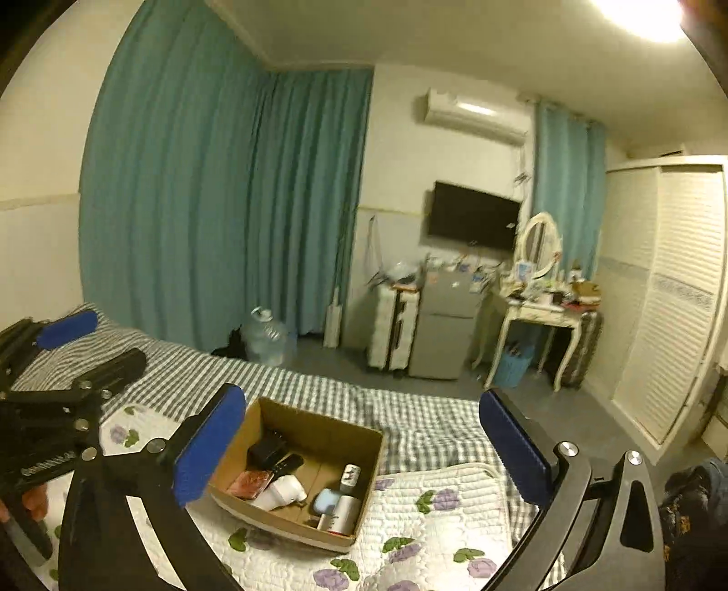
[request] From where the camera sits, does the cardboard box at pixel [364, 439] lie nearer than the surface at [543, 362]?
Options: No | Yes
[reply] Yes
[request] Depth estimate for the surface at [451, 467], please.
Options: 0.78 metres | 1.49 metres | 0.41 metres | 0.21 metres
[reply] 0.41 metres
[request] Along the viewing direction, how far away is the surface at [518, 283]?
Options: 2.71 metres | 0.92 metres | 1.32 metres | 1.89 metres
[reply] 1.89 metres
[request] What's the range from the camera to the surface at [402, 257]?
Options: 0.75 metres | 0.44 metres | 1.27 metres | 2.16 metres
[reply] 2.16 metres
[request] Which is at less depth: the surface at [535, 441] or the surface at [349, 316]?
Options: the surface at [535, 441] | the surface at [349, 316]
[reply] the surface at [535, 441]
